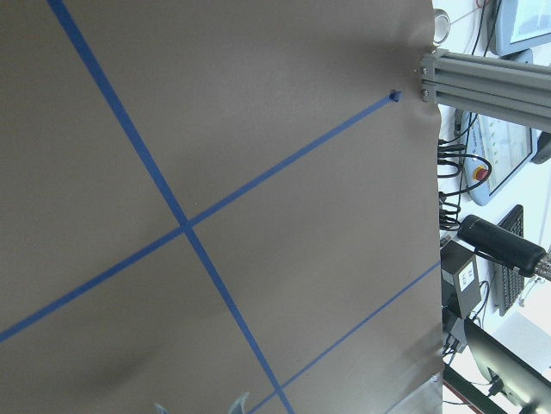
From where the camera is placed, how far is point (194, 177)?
1.397 ft

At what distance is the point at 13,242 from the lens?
1.164 ft

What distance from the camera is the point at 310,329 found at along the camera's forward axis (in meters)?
0.658

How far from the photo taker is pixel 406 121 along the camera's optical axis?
570 mm

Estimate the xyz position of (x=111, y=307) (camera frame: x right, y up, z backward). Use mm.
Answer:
(-179, -107, -437)

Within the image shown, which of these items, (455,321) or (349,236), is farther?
(455,321)

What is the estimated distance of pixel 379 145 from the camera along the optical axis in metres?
0.561

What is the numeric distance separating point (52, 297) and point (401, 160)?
487 millimetres

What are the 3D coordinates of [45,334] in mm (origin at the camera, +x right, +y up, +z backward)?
(-235, -127, -407)

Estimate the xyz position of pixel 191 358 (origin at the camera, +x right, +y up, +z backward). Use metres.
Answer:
(-0.113, -0.199, -0.537)

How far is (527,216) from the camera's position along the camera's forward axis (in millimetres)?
1189

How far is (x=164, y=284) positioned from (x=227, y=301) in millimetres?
99

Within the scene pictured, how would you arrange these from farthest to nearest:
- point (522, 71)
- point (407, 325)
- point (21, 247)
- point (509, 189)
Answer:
point (509, 189), point (407, 325), point (522, 71), point (21, 247)

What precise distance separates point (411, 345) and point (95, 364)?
68.7cm

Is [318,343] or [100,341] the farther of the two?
[318,343]

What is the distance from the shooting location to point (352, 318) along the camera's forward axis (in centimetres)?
71.4

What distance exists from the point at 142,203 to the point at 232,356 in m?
0.289

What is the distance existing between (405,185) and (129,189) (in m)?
0.424

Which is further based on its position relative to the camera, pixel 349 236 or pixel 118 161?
pixel 349 236

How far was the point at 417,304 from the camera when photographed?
0.826 m

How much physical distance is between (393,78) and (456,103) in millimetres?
88

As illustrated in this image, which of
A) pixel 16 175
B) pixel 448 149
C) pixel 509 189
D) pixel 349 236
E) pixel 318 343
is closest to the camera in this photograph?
pixel 16 175

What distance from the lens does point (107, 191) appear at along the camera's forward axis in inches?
15.04
